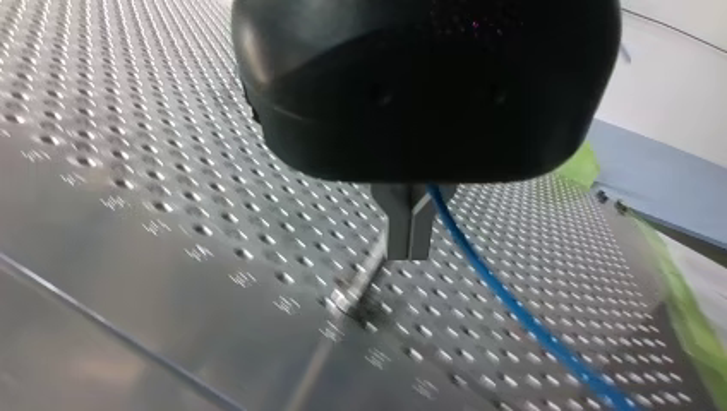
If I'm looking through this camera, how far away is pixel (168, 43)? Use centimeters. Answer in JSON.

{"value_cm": 45.4}

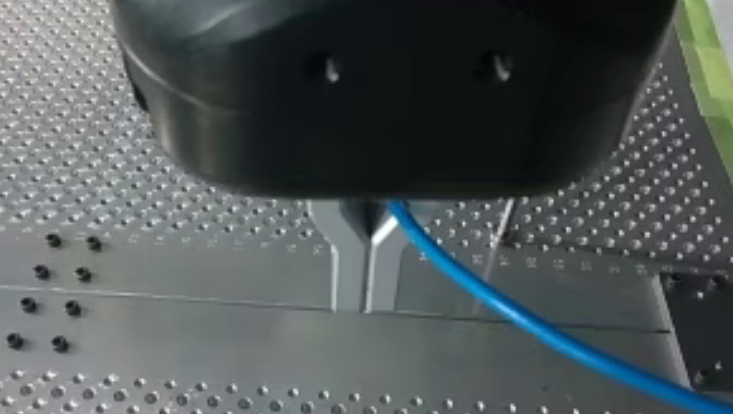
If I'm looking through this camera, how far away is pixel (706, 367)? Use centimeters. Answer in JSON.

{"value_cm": 52.2}

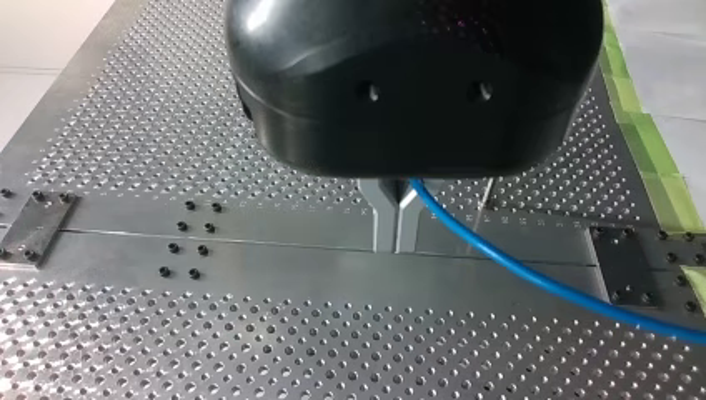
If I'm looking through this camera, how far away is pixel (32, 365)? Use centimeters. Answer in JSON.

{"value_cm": 45.0}

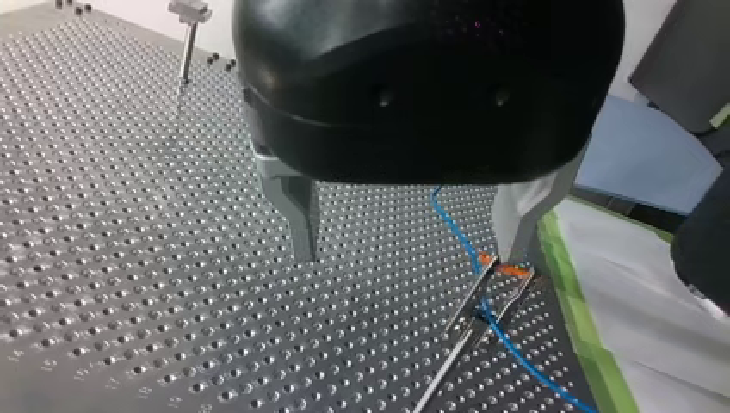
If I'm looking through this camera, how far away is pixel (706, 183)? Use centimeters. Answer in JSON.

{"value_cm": 109.4}

